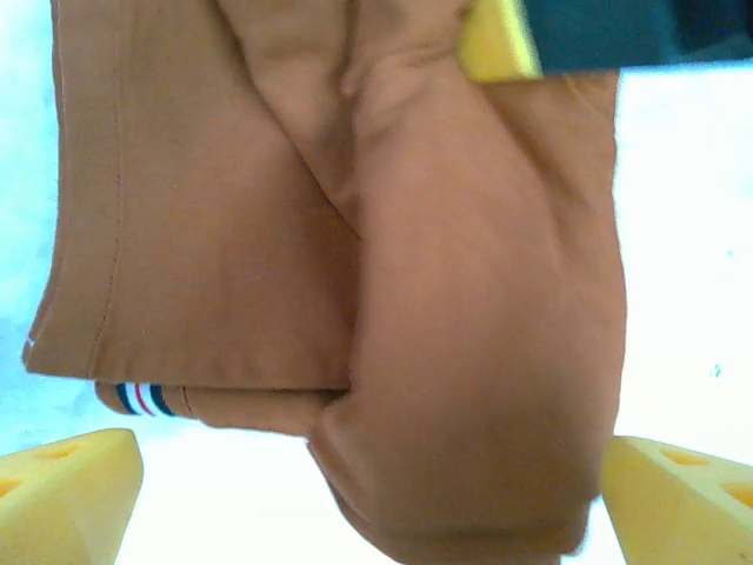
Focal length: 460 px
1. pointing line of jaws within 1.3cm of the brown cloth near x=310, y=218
nope
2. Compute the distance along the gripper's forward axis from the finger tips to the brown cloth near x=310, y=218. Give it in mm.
~113mm
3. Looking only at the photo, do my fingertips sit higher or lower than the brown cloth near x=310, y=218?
lower
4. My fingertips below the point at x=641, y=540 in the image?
nope
